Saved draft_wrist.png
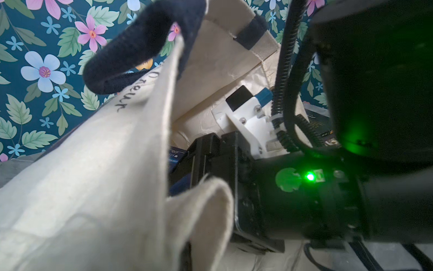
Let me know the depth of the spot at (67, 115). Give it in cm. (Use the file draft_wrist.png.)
46.7 cm

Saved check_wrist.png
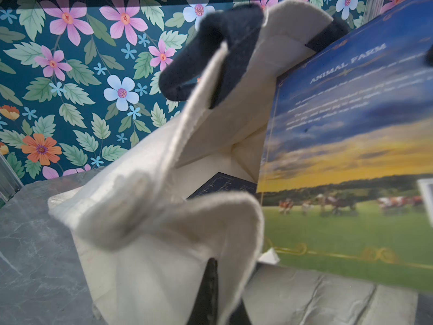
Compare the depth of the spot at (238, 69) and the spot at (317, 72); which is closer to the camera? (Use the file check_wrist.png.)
the spot at (238, 69)

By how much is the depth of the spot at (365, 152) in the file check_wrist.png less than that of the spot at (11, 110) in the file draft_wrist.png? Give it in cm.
30.6 cm

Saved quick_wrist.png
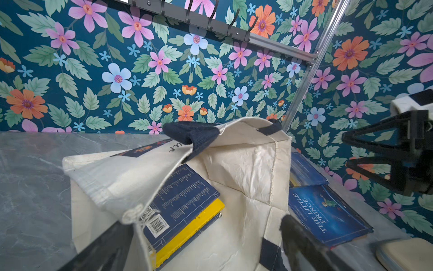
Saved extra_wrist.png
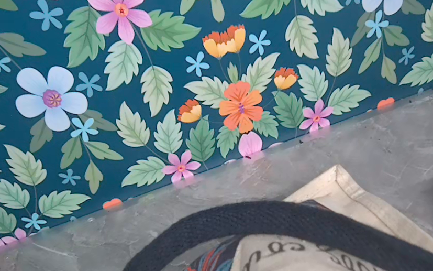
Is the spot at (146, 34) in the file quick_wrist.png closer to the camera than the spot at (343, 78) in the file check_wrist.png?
no

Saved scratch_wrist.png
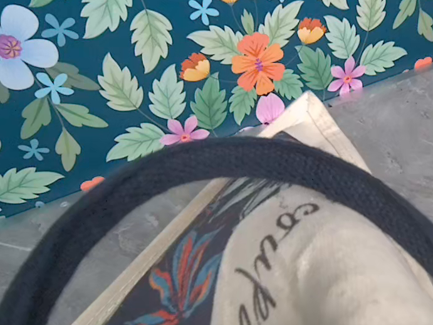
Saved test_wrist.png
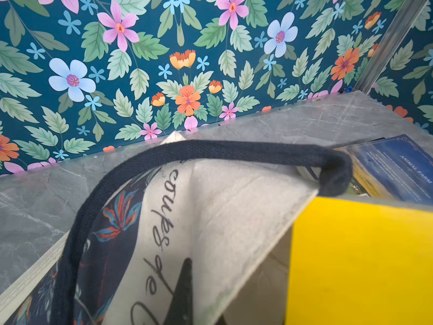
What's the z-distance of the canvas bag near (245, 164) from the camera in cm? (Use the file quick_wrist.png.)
31.8 cm

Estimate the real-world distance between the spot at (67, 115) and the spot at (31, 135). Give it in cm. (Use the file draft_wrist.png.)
9.8 cm

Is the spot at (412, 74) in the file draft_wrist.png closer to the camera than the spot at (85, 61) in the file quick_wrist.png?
yes

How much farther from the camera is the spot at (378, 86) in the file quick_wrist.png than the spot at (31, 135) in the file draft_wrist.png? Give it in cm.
11.7 cm

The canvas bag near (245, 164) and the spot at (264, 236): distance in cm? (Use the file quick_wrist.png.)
12.2 cm

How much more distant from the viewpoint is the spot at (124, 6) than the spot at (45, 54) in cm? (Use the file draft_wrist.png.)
6.6 cm

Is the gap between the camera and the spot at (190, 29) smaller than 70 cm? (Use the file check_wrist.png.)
yes

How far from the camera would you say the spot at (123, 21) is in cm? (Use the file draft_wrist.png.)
48.3 cm

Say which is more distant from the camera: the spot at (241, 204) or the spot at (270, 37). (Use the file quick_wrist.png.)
the spot at (270, 37)

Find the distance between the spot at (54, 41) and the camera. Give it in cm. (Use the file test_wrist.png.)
30.9 cm

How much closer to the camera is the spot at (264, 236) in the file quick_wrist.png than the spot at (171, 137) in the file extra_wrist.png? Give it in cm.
29.8 cm

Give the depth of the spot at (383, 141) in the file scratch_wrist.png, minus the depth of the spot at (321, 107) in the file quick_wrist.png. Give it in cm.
-20.8 cm

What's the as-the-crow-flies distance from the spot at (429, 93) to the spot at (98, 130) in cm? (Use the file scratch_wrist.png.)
43.3 cm

